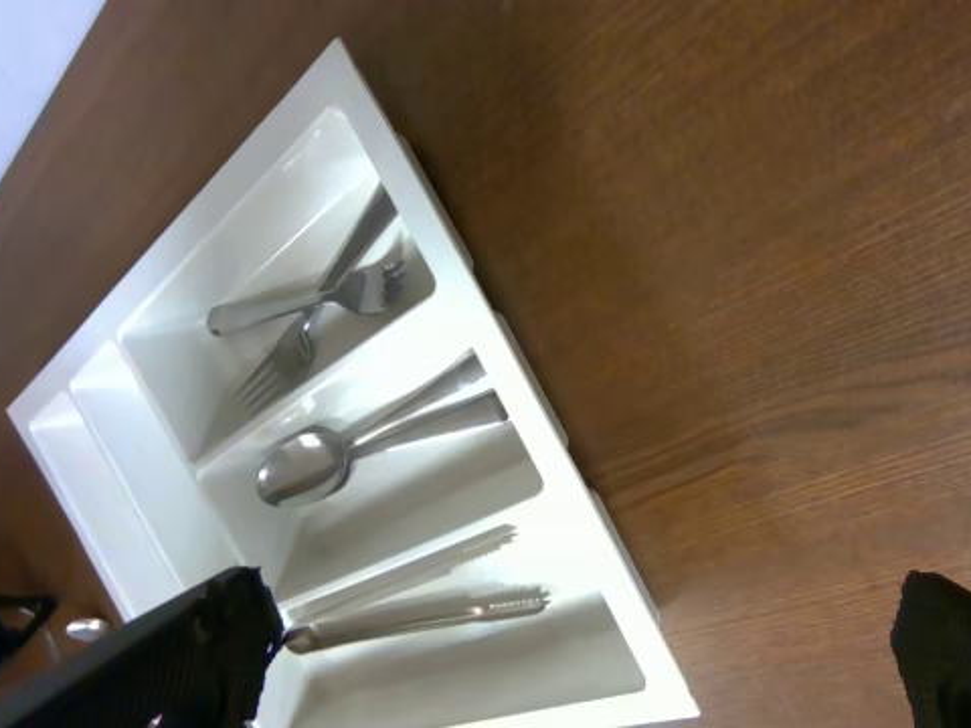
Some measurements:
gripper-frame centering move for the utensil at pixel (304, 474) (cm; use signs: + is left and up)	16.9, -15.6
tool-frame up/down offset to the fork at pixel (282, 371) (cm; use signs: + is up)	-10.4
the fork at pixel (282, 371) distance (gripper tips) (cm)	36.6
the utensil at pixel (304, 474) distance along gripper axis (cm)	26.1
